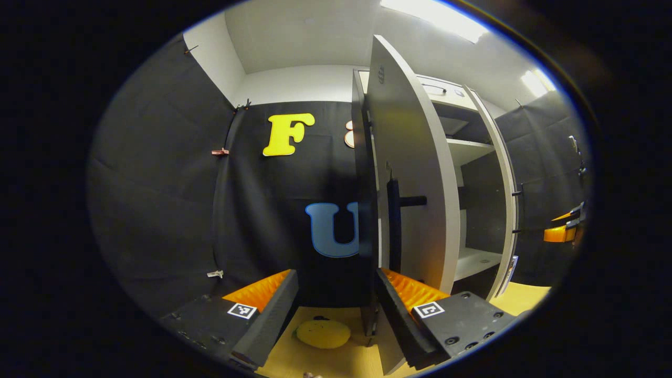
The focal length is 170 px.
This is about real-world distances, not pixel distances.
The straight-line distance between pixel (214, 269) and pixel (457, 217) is 99.4 centimeters.
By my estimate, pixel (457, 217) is 11.1 centimeters from the camera.
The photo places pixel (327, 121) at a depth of 94.0 centimeters.
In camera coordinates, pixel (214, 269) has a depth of 62.5 centimeters.
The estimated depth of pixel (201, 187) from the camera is 63.0 centimeters.
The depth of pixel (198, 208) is 59.8 centimeters.
